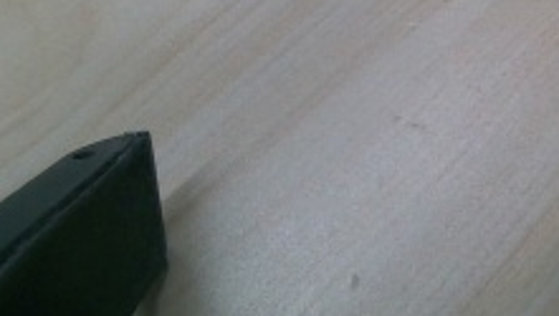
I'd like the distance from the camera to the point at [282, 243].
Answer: 102 mm
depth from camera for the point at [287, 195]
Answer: 105 mm
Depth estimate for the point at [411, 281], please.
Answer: 96 mm
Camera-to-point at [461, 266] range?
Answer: 95 mm
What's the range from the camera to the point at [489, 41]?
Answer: 111 mm
